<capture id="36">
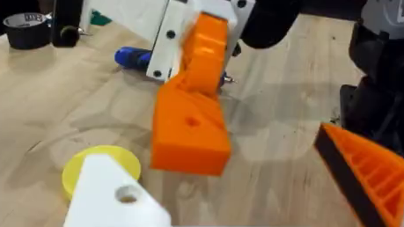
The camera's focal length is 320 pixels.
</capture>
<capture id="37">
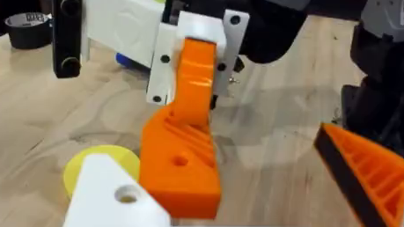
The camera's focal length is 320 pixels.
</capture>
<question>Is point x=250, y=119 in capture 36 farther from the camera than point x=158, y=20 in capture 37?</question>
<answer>yes</answer>
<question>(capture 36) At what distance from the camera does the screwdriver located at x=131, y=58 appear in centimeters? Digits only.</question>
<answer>57.0</answer>
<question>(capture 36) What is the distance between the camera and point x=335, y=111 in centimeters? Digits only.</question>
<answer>53.0</answer>
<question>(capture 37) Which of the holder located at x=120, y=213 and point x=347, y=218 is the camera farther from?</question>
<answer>point x=347, y=218</answer>
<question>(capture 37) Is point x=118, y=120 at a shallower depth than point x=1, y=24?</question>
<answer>yes</answer>
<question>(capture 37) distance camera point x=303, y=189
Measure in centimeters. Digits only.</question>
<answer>38.7</answer>
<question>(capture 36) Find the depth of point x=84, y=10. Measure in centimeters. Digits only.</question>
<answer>31.6</answer>
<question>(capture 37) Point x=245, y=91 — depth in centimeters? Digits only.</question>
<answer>55.6</answer>
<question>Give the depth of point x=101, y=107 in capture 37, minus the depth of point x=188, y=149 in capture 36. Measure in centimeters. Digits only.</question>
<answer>33.1</answer>
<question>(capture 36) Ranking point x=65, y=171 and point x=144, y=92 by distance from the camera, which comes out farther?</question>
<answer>point x=144, y=92</answer>
